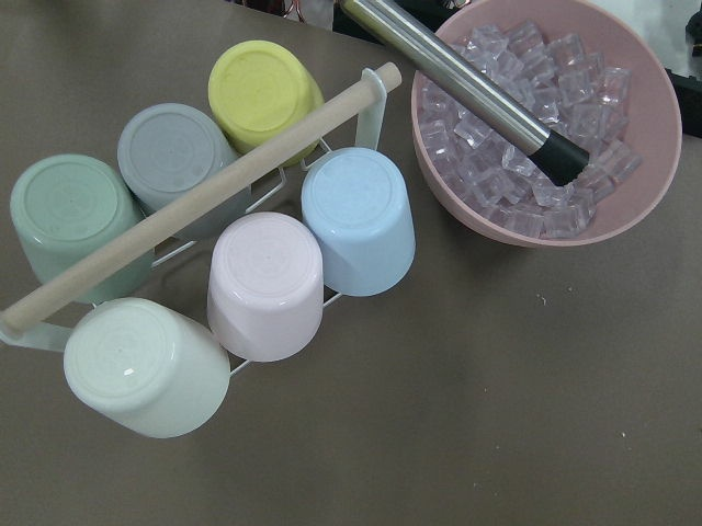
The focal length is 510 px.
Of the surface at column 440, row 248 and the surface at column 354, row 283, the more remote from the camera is the surface at column 440, row 248.
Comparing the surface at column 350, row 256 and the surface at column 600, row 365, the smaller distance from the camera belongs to the surface at column 350, row 256.
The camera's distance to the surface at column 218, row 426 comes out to 39.7cm.
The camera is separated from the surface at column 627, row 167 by 40.1cm.
